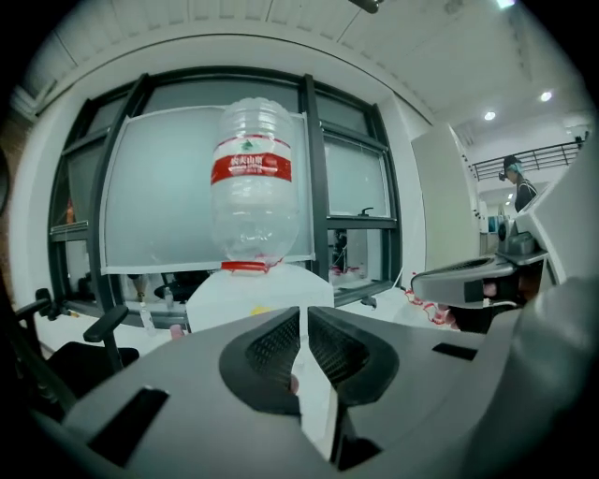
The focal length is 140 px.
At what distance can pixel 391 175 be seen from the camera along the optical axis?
124.0cm

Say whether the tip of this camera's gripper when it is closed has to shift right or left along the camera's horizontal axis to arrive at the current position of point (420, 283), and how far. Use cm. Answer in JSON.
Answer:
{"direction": "right", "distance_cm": 11.2}

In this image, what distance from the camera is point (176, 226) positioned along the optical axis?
0.708 meters

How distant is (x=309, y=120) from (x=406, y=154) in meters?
0.984

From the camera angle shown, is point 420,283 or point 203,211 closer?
point 420,283

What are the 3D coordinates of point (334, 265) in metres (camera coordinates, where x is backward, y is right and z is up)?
(-1.490, 0.375, -0.284)

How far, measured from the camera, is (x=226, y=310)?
21.3cm

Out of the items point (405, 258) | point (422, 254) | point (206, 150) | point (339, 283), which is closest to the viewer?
point (206, 150)

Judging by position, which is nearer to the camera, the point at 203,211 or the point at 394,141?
the point at 203,211

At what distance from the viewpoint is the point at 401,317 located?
2.520 ft

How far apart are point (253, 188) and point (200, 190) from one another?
0.743m

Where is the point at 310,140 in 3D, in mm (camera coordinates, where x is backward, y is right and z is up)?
(-949, 78, 753)

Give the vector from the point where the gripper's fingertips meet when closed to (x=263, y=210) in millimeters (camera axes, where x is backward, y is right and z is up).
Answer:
(-171, -83, 111)

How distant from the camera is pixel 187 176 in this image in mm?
715

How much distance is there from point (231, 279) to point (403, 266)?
60.21 inches

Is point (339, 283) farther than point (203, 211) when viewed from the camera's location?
Yes

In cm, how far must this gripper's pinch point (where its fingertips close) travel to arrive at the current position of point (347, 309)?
104.6

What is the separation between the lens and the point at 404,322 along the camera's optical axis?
2.355 feet

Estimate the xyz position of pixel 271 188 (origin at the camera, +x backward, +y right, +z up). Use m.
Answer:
(-0.283, -0.059, 0.106)

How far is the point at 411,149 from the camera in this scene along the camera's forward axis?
1005 millimetres

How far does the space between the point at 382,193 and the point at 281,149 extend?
1.357m

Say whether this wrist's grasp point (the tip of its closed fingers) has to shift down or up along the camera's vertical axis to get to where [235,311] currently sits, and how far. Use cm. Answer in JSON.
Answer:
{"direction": "down", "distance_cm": 7.3}

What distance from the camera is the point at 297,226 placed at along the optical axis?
1.176 feet

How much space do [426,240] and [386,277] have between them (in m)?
0.577

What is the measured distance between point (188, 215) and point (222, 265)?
70.4 centimetres

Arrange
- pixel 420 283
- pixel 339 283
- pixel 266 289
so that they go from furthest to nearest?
1. pixel 339 283
2. pixel 266 289
3. pixel 420 283

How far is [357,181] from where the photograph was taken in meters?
1.160
